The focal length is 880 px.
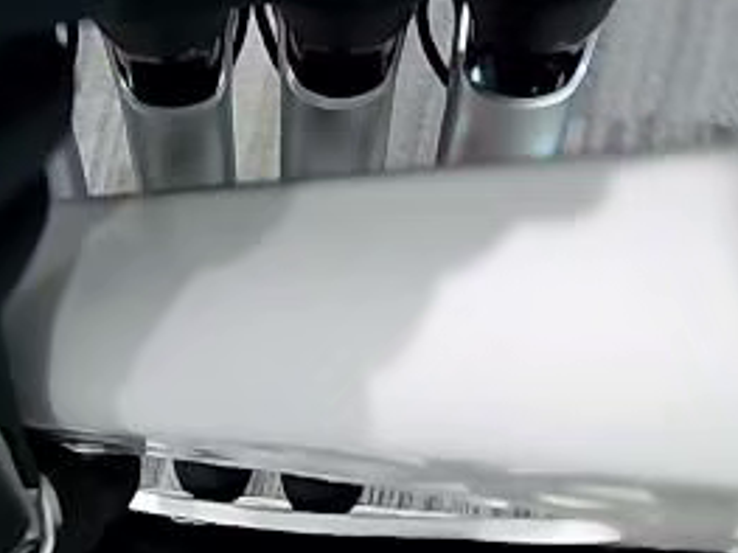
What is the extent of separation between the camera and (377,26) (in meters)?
0.112

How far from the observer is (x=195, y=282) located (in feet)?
0.268

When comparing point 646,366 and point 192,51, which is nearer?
point 646,366

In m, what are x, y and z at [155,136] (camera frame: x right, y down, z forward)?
(-0.030, -0.020, 0.128)

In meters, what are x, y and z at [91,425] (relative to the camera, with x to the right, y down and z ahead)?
(-0.028, 0.015, 0.086)

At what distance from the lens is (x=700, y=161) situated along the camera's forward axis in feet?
0.241

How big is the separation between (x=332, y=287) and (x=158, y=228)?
0.019 metres

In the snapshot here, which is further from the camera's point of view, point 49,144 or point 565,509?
point 565,509

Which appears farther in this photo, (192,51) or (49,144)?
(192,51)

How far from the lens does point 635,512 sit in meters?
0.082

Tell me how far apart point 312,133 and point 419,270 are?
6.8 cm

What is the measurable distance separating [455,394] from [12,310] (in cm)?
4.4

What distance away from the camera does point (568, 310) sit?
0.073 meters

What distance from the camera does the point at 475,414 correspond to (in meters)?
0.076

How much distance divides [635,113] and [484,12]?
578 mm

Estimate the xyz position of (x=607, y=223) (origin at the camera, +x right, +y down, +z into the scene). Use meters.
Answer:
(0.018, -0.004, 0.073)

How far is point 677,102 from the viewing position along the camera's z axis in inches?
25.52

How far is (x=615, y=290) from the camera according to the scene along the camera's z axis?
0.239 feet

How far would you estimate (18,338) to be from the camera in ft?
0.278
